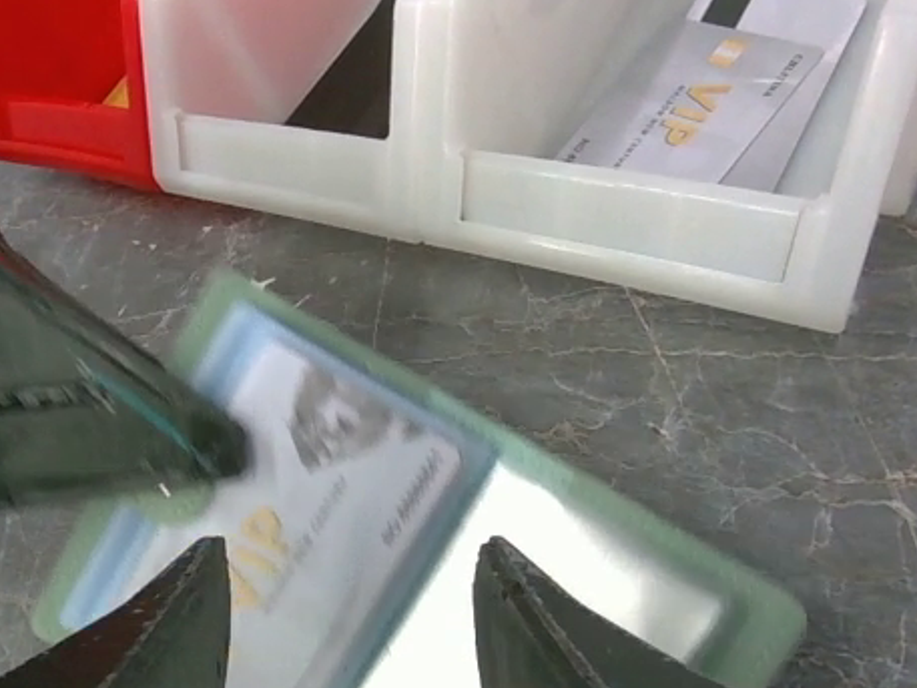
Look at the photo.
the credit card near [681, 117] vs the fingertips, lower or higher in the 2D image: higher
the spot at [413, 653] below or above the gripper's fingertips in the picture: below
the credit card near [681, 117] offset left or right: 0.10 m to the right
